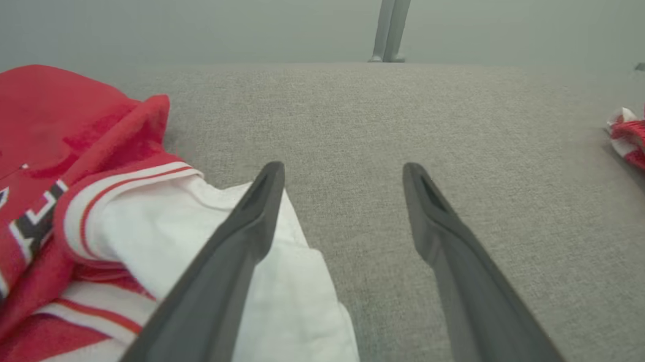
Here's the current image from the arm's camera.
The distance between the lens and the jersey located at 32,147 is eighteen centimetres.
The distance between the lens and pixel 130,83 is twenty-eight centimetres.
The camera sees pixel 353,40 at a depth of sixty-five centimetres.
